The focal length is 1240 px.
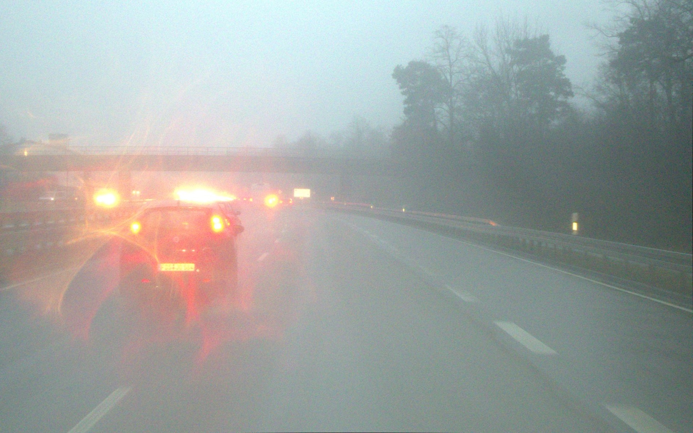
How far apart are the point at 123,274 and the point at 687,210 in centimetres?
3298

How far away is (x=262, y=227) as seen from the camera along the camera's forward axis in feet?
53.7

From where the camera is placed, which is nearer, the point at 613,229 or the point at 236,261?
the point at 236,261

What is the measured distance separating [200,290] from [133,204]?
4.69ft

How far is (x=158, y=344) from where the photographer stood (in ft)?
53.4

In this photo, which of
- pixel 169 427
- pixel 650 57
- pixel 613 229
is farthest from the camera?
pixel 650 57

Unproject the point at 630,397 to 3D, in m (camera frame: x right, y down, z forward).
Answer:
(2.14, 1.37, 9.23)

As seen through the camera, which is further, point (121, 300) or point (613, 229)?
point (613, 229)

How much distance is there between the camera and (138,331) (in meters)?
16.0

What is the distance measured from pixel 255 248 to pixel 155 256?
130cm

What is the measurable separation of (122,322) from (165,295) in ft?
2.15

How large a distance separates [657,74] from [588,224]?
1151 centimetres

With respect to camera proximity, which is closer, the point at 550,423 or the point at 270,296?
the point at 550,423

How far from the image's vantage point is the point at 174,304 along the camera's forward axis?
53.2 ft

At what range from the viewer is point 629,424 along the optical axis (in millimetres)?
8307

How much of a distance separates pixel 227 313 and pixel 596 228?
16.3m

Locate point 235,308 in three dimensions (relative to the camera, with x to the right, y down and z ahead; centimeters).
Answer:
(-143, 126, 1626)

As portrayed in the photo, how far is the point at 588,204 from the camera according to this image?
30.5m

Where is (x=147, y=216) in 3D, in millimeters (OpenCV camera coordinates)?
(-2592, 60, 16294)

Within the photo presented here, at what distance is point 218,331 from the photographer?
1634 centimetres

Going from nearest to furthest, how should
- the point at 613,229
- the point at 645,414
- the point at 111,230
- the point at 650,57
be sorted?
the point at 645,414 → the point at 111,230 → the point at 613,229 → the point at 650,57

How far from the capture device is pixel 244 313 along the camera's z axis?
16.3 m

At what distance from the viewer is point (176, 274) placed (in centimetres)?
1630
